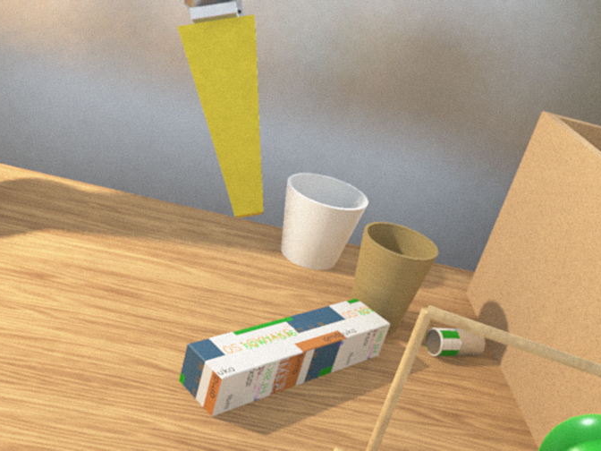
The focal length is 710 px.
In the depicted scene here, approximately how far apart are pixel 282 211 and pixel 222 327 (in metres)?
0.578

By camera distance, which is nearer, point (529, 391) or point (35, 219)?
point (529, 391)

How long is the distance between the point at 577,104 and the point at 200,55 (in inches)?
36.00

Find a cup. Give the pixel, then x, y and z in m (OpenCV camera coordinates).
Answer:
[391, 271], at (0.082, 0.041, 0.639)

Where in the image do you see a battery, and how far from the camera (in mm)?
[453, 343], 661 mm

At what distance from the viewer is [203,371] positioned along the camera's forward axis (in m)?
0.513

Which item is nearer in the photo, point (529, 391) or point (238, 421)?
point (238, 421)

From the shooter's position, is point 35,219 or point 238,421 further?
point 35,219

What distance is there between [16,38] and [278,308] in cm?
65.8

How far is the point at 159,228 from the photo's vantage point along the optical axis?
29.71 inches

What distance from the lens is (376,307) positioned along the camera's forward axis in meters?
0.660

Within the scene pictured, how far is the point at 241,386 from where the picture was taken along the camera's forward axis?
519 mm

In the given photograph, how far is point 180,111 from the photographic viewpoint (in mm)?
1106

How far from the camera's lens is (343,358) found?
60.3 centimetres

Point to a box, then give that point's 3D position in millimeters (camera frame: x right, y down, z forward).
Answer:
(280,354), at (-15, 99, 542)

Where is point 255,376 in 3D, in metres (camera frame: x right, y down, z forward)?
(-0.034, 0.112, 0.525)

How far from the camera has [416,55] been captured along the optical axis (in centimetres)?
108.1

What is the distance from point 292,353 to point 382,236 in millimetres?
191

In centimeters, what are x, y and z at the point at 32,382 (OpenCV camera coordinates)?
(-18.8, 11.0, 49.5)

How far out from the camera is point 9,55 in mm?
1060
